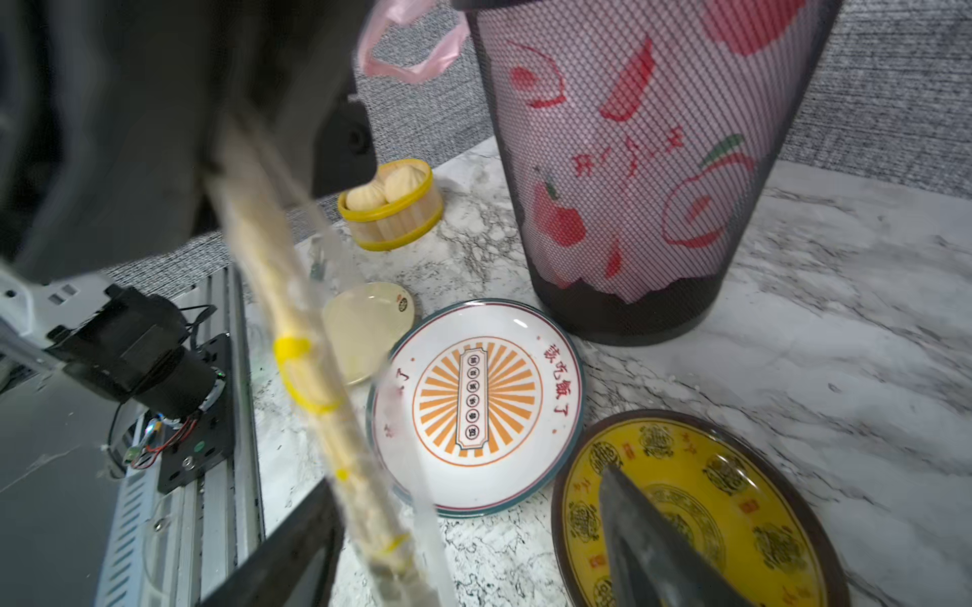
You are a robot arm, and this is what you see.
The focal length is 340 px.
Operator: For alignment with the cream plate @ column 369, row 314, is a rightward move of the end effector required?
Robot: No
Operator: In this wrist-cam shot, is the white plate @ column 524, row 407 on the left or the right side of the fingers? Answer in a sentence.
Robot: The lateral correction needed for the white plate @ column 524, row 407 is to the right.
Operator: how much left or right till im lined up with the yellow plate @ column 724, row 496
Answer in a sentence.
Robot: The off-center distance of the yellow plate @ column 724, row 496 from the gripper centerline is 16.5 centimetres right.
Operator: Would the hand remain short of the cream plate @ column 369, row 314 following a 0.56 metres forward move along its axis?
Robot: No
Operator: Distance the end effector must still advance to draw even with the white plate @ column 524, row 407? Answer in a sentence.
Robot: Looking down the gripper's axis, the fingertips are behind the white plate @ column 524, row 407 by 16.6 centimetres.
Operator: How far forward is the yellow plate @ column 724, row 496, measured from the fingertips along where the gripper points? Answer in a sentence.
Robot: The approach-axis offset between the TCP and the yellow plate @ column 724, row 496 is 8.4 centimetres.
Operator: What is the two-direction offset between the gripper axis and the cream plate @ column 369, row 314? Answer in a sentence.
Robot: The alignment correction needed for the cream plate @ column 369, row 314 in gripper coordinates is 13.9 centimetres left and 13.1 centimetres down.
